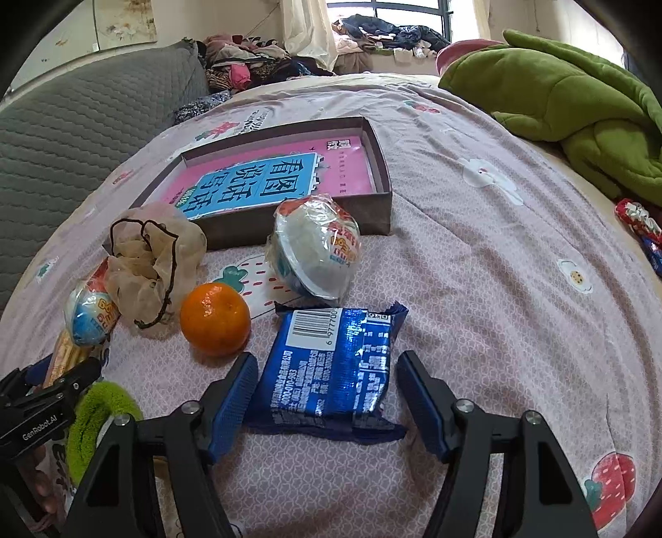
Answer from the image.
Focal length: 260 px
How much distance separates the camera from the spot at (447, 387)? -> around 81mm
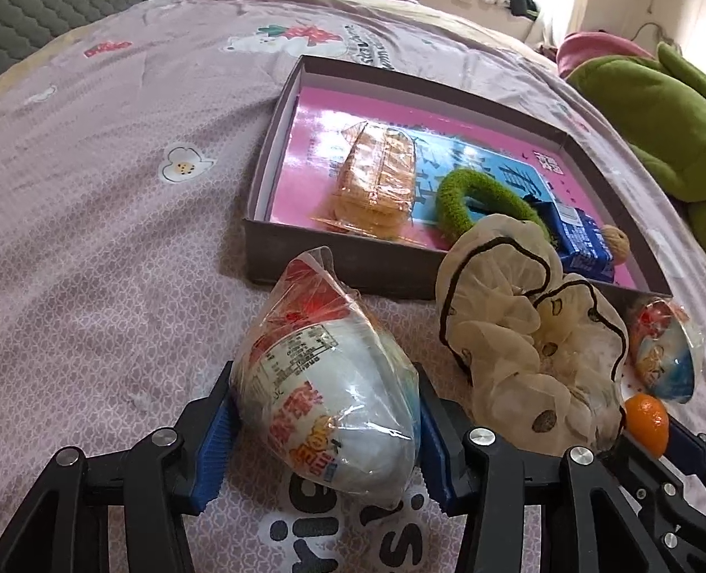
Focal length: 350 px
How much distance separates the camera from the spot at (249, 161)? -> around 192mm
